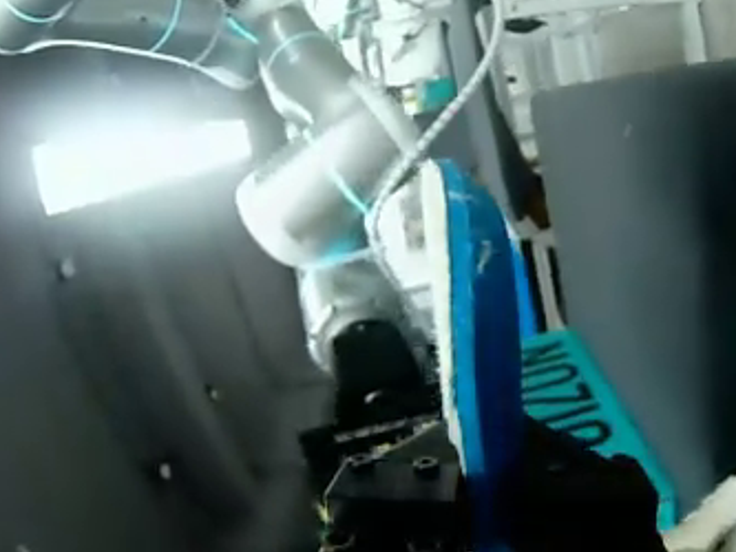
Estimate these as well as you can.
Less than 24 inches between the lens and the spot at (675, 255)?
A) No
B) Yes
B) Yes
distance camera the spot at (215, 539)
A) 265.8 inches
B) 31.0 inches
C) 129.8 inches
D) 63.4 inches
C) 129.8 inches
Report the point-to-point distance between the spot at (215, 539) and the spot at (675, 255).
A) 159.2 inches
B) 84.2 inches
A) 159.2 inches
How far back is the spot at (562, 257) relative to the spot at (633, 327), as seen by the camera?
A) 3.8 inches
B) 10.2 inches
C) 6.3 inches
B) 10.2 inches
The spot at (666, 129) or the spot at (151, 115), which one's closer?
A) the spot at (151, 115)
B) the spot at (666, 129)
B) the spot at (666, 129)
What depth does the camera see the spot at (235, 427) at?
A) 308.0 inches
B) 37.0 inches
C) 152.0 inches
D) 75.0 inches
C) 152.0 inches
